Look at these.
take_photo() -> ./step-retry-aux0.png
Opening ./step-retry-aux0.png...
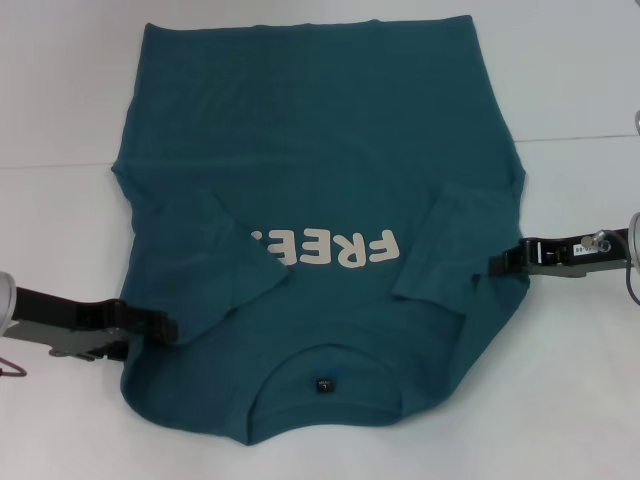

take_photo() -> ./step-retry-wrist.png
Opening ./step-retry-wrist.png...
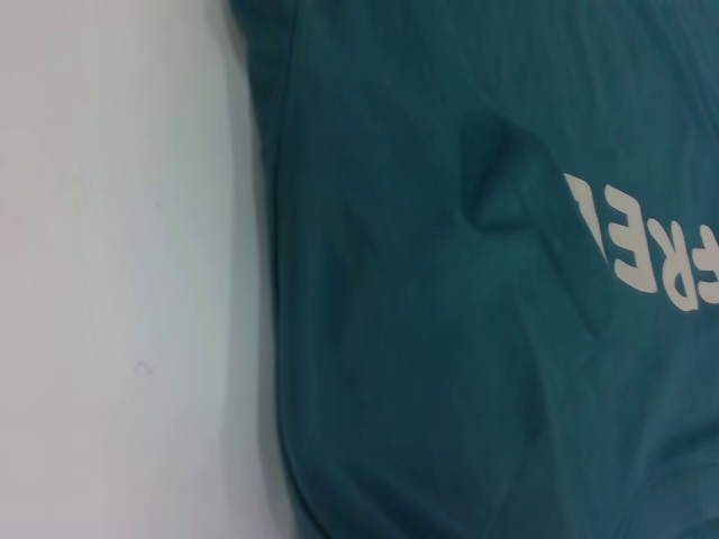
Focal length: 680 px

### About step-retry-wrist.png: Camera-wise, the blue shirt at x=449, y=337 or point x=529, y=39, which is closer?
The blue shirt at x=449, y=337.

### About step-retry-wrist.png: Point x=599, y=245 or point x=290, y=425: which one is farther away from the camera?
Point x=599, y=245.

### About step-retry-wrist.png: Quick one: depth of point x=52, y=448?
6.5 inches.

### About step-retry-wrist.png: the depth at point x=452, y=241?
10.2 inches.

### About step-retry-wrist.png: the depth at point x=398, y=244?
9.5 inches.

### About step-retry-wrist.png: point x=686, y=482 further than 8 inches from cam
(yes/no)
Yes.

